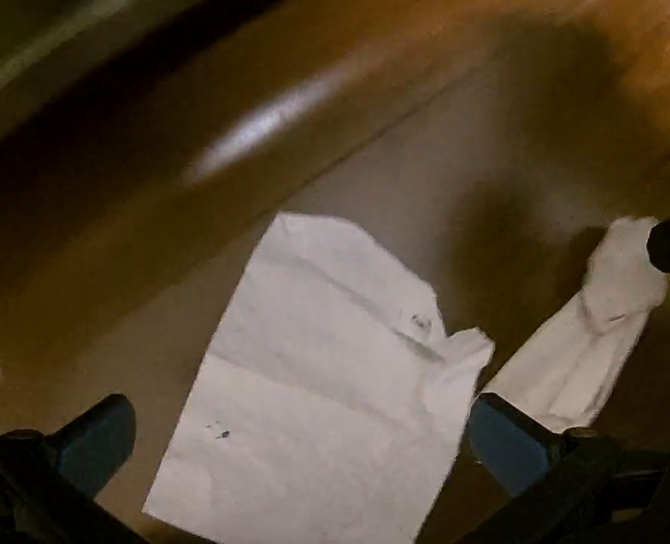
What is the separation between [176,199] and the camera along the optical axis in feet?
0.831

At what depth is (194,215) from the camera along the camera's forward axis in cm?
25.4

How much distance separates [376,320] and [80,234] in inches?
5.81

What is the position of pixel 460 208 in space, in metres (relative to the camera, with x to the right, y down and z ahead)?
(0.063, -0.032, 0.270)

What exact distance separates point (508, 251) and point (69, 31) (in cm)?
22.0

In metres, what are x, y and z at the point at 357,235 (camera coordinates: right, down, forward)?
(0.010, -0.017, 0.258)

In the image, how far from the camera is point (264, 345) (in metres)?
0.248

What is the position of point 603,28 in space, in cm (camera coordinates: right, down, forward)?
(17.1, -15.2, 29.3)

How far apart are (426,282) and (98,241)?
0.158 m

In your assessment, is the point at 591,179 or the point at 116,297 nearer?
the point at 116,297

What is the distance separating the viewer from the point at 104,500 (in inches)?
9.24

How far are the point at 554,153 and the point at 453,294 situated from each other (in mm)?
98

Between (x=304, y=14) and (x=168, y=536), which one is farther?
(x=304, y=14)

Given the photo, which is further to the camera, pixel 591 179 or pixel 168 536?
pixel 591 179

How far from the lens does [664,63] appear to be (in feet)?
0.975

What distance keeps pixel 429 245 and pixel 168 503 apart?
0.579 feet

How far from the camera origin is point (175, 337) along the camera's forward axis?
0.811 feet

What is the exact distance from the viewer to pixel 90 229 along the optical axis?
0.247 metres

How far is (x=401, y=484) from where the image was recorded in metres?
0.250

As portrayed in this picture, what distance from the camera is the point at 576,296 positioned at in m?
0.264

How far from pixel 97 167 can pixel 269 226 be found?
0.091 m
